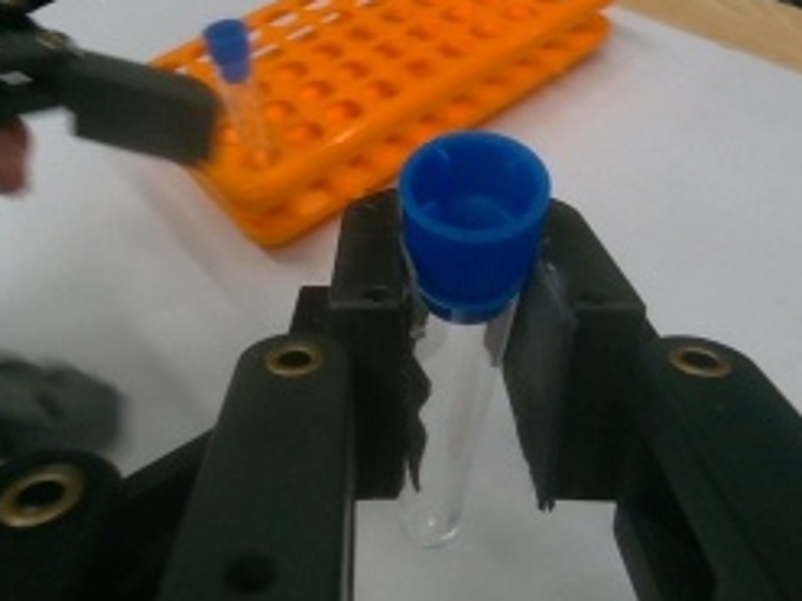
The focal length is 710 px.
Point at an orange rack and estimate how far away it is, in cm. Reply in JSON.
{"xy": [426, 37], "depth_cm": 36.2}
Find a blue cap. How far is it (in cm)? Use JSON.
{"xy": [475, 177], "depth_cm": 8.5}
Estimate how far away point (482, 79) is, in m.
0.342
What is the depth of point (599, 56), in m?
0.405
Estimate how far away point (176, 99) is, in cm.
18.5
